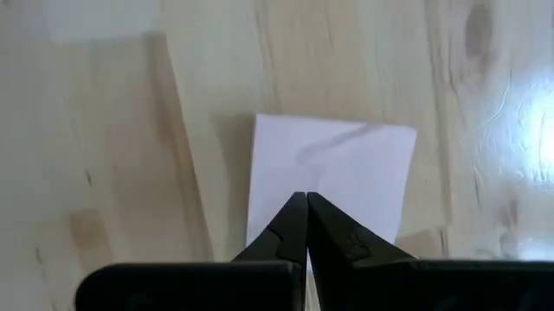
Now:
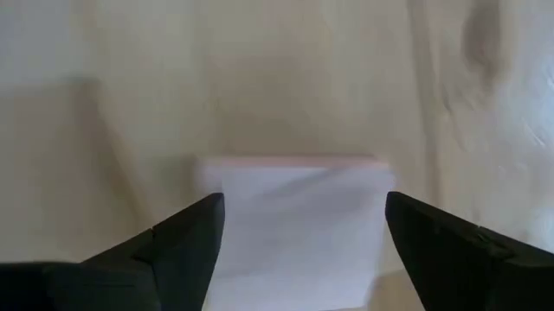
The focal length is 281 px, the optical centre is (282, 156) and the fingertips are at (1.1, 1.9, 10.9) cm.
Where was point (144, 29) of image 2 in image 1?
out of view
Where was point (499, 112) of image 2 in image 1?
[491, 95]
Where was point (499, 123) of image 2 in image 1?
[491, 104]
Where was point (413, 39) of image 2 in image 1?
[427, 28]
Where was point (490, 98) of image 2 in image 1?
[483, 82]
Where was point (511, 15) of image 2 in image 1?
[499, 17]
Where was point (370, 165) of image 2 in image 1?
[394, 129]
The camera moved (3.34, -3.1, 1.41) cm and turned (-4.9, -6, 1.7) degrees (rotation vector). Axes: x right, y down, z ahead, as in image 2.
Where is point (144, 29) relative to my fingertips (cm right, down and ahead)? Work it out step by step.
In image 1: out of view, so can't triangulate
Depth ≈ 10.5 cm
Right of the camera = (x - centre x) × depth / focal length = (144 - 282) × 10.5 / 281 = -5.2 cm
Down from the camera = (y - centre y) × depth / focal length = (29 - 156) × 10.5 / 281 = -4.7 cm
From the fingertips = (right, down, depth) - fingertips = (-5.2, -4.7, 10.5) - (1.1, 1.9, 10.9) = (-6.3, -6.6, -0.4) cm
If I closed now, would that point be between the fingertips? no
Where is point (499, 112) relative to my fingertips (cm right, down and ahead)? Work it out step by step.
In image 1: (491, 95)
Lens distortion: small
Corrected for the turn = (491, 95) rotated by (4.9, 6, -1.7) degrees = (544, 55)
Disparity in y = 55 - 112 = -57 px
Pixels from centre = 55 - 156 = -101 px
Depth = (focal length × move down - pixels from centre × move ahead) / disparity = (281 × (-3.1) - (-101) × 1.41) / (-57) = (-871.1 - (-142.41)) / (-57) = -728.69 / (-57) = 12.8 cm
Right of the camera = (x - centre x) × depth / focal length = (499 - 282) × 12.8 / 281 = 9.9 cm
Down from the camera = (y - centre y) × depth / focal length = (112 - 156) × 12.8 / 281 = -2.0 cm
From the fingertips = (right, down, depth) - fingertips = (9.9, -2.0, 12.8) - (1.1, 1.9, 10.9) = (8.8, -3.9, 1.9) cm
If I closed now, would that point be between the fingertips? no
